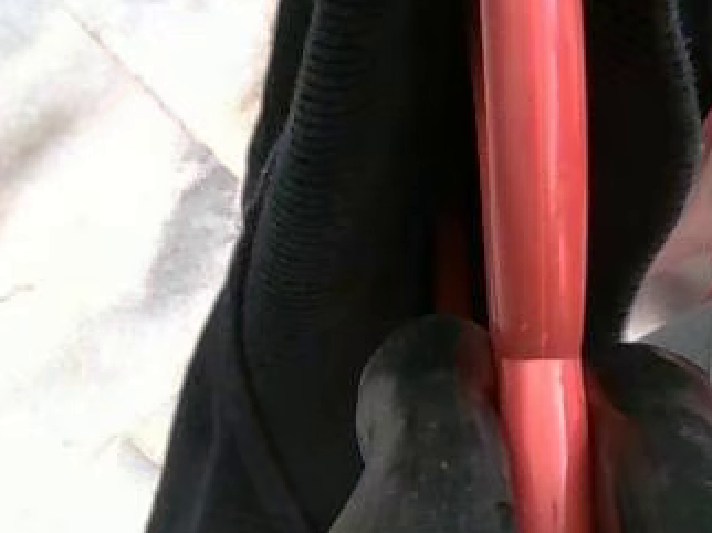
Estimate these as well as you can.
- Is pixel 65,133 out past 1500 mm from the camera?
- No.
- Find the real distance, not the image one, between pixel 91,124 and pixel 116,175. No need to be exact.
- Looks like 72 mm.
- Which sits closer to the camera, pixel 536,416 or pixel 116,175, in this frame?
- Pixel 536,416 is nearer.
- How far off is pixel 91,124 from whoever took this picture? No need to be exact.
- Looks like 1014 mm.
- Estimate depth: pixel 113,430. No need to be exact.
- The depth is 843 mm.
- Quick one: depth of pixel 93,346? No need to be exact.
- About 885 mm from the camera.
- Kindly provide the distance between pixel 664,507 and pixel 536,416. No need to be exact.
- Estimated: 14 mm.
